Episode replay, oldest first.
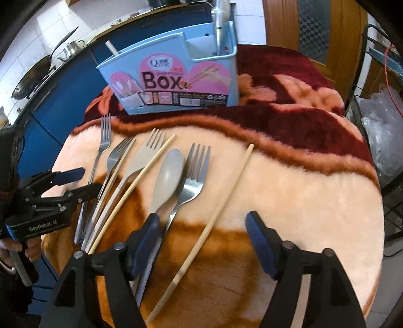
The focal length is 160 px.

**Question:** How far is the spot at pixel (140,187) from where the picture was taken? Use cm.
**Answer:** Around 14.9cm

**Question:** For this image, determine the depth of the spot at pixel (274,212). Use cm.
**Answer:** Around 11.1cm

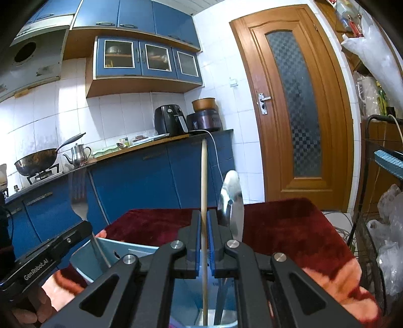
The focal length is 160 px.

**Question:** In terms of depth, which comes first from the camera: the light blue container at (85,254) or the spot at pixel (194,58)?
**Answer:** The light blue container at (85,254)

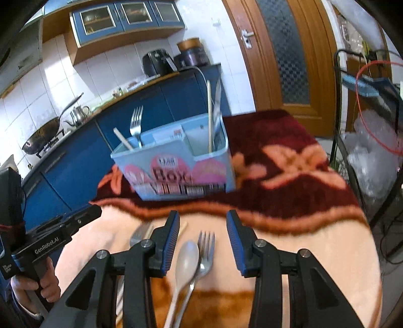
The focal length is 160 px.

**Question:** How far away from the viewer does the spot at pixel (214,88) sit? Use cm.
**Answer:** Around 126.2cm

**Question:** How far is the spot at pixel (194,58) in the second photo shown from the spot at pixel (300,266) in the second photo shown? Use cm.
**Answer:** Around 179.4cm

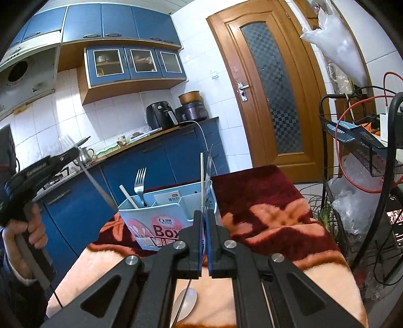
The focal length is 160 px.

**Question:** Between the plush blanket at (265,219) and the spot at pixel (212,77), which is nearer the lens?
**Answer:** The plush blanket at (265,219)

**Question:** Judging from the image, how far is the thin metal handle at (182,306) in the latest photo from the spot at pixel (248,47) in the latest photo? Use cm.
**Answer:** Around 158.5cm

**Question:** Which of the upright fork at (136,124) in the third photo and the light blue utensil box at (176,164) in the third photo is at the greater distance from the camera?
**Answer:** The upright fork

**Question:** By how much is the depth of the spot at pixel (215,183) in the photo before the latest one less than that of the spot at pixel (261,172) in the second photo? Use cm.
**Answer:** 115.1cm

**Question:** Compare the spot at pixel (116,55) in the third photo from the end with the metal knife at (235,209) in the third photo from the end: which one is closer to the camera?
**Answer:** The metal knife at (235,209) in the third photo from the end

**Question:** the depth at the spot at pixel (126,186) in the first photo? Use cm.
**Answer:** Around 15.0cm

